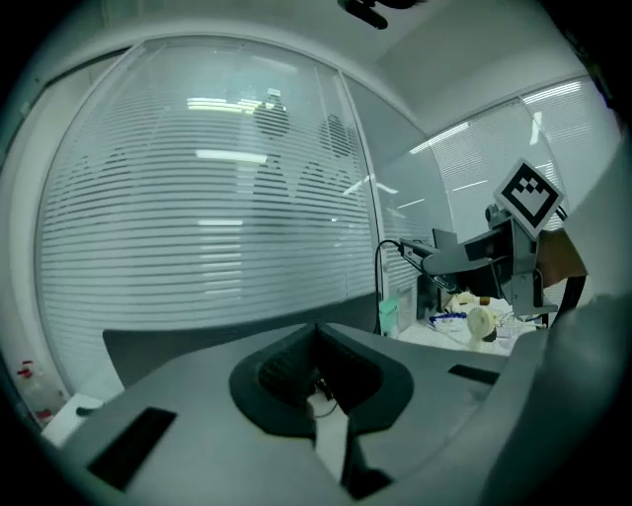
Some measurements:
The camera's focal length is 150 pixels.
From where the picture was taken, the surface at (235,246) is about 14.6 in away.
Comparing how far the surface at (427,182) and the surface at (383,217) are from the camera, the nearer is the surface at (383,217).
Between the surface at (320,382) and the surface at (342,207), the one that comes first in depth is the surface at (320,382).
